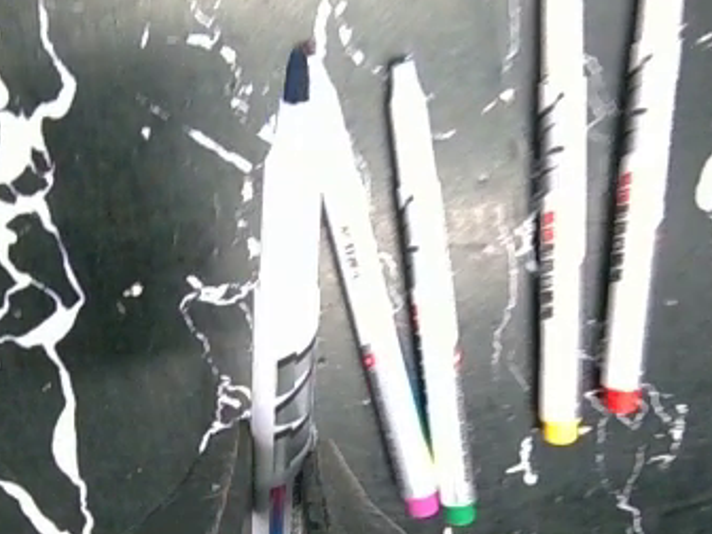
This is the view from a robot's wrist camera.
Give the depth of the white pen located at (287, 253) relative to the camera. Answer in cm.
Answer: 11.7
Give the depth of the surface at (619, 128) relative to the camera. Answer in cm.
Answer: 22.7
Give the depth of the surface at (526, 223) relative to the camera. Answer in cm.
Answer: 22.7
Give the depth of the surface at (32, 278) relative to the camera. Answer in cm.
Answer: 20.2
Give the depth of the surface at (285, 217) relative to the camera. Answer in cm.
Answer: 11.5
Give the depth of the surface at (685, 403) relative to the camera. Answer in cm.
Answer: 25.4
